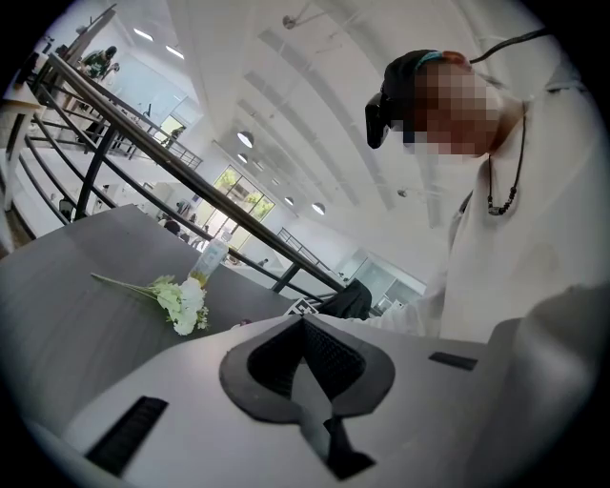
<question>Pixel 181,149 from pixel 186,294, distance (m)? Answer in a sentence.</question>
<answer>The Euclidean distance from pixel 181,149 to pixel 186,294 measures 6.11 m.</answer>
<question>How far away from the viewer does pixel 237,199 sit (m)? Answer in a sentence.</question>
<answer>The camera sees pixel 237,199 at a depth of 6.82 m.</answer>
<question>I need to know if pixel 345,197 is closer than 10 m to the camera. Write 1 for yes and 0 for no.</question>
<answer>1</answer>
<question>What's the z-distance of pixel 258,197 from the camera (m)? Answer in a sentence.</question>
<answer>Along the camera's viewing axis, pixel 258,197 is 7.22 m out.</answer>
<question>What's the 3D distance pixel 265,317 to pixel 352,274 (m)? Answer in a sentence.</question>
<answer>The direct distance between pixel 265,317 and pixel 352,274 works out to 5.34 m.</answer>
